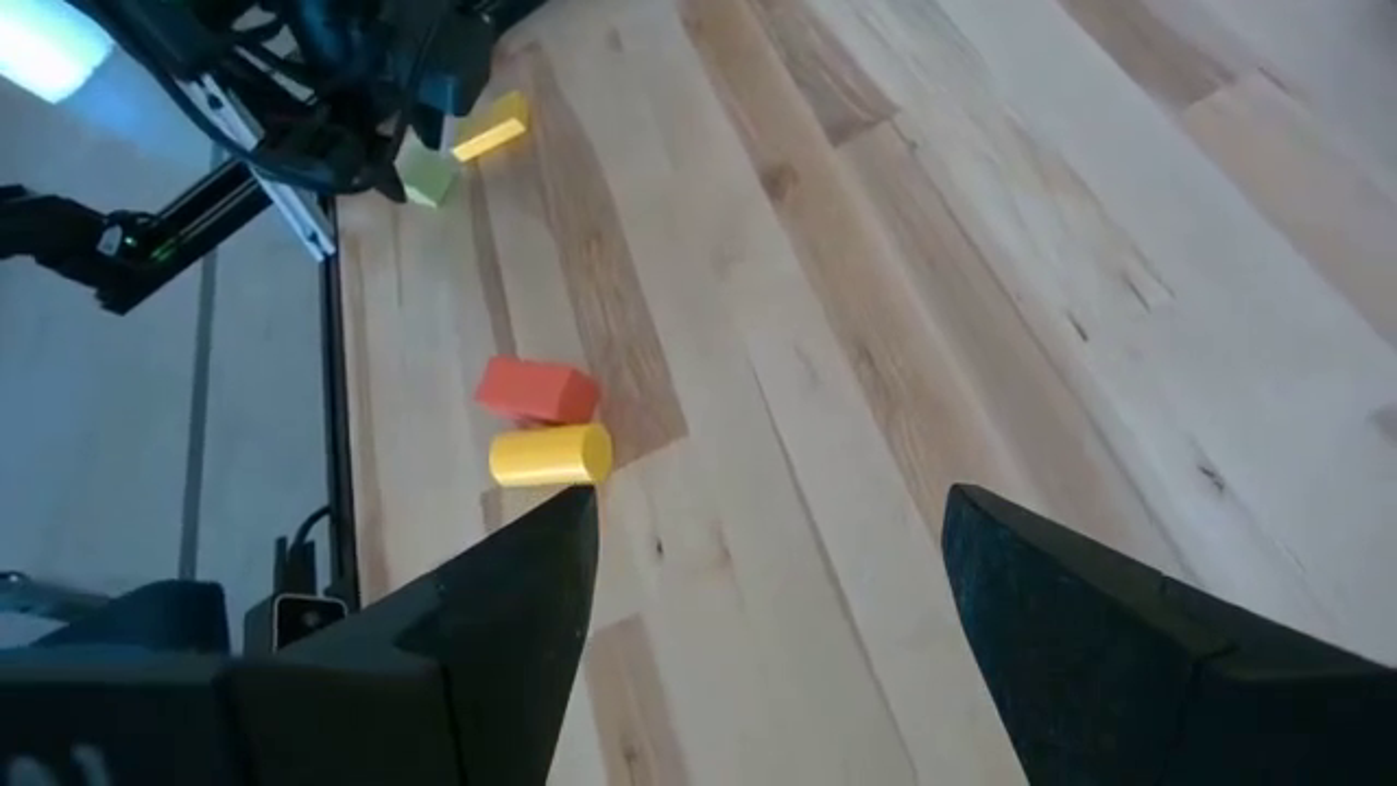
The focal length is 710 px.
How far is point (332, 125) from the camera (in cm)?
41.1
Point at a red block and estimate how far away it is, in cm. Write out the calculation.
Position in the image: (531, 391)
Edges: (478, 384), (597, 400)
Apparent size = sqrt((597 - 478)**2 + (400 - 384)**2) = 120 px
Physical size ~ 7.0 cm
Distance = focal length * physical size / apparent size = 710 * 7.0 / 120 = 41.4 cm
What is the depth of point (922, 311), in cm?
33.4
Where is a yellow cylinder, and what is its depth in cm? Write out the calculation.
Position in the image: (540, 457)
Edges: (489, 457), (611, 453)
Apparent size = sqrt((611 - 489)**2 + (457 - 453)**2) = 122 px
Physical size ~ 6.7 cm
Distance = focal length * physical size / apparent size = 710 * 6.7 / 122 = 39.0 cm
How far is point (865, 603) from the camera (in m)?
0.30
